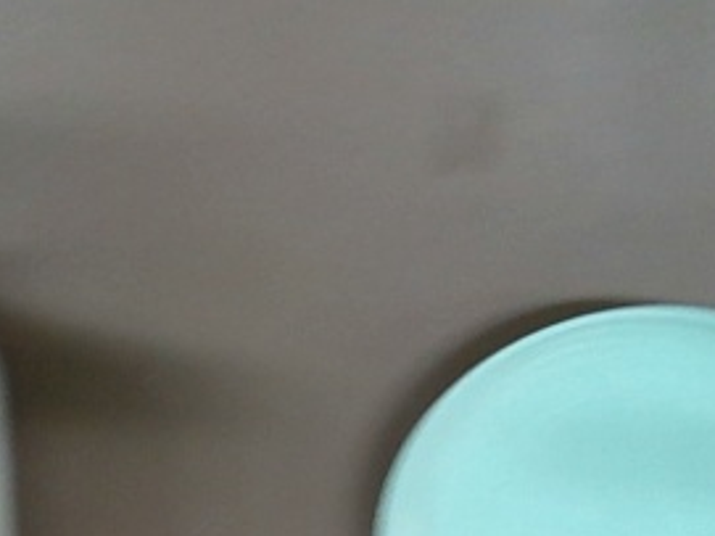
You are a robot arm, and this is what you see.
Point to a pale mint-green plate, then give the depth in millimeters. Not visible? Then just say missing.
645,532, 432 mm

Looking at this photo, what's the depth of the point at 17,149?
403 mm

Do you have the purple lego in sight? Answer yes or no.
no

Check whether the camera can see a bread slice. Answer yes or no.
no

